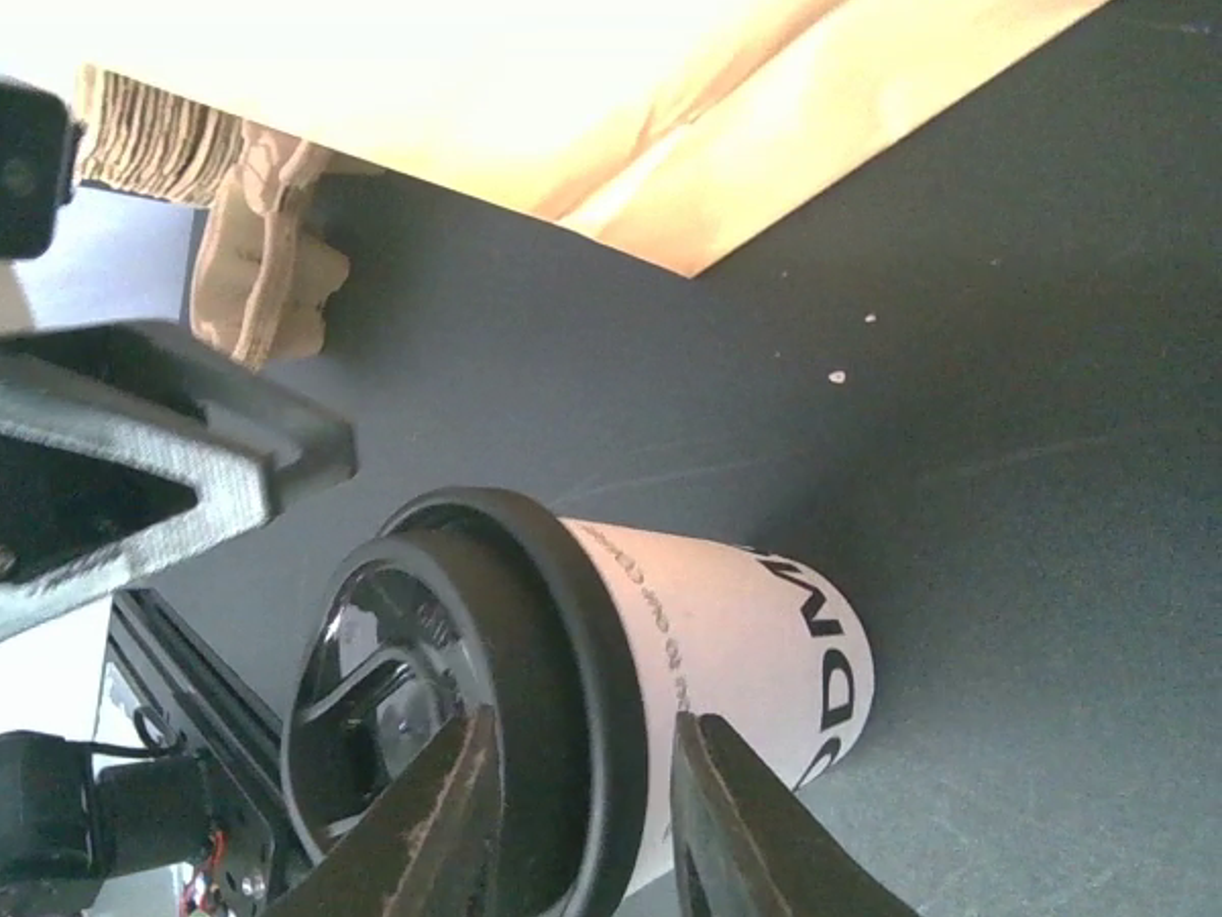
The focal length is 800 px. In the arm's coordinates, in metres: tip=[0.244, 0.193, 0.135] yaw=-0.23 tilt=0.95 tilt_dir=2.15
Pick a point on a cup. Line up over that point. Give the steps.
Cup: at (703, 646)
Where the gripper would land: (985, 670)
Error right in the picture ≈ -0.020 m
Error up in the picture ≈ 0.009 m
Picture right, in the arm's axes = (cos(yaw), sin(yaw)) = (cos(-0.23), sin(-0.23)) = (0.974, -0.228)
Picture up, in the arm's axes = (-sin(yaw), cos(yaw)) = (0.228, 0.974)
Move = error right * picture right + error up * picture up = -0.020 * (0.974, -0.228) + 0.009 * (0.228, 0.974) = (-0.017, 0.013) m
New position = tip + move = (0.244, 0.193) + (-0.017, 0.013) = (0.227, 0.206) m
Length of the move = sqrt((-0.017)^2 + 0.013^2) = 0.021 m
Lined up to begin with (within 0.02 m)? 0.021 >= 0.02, so no
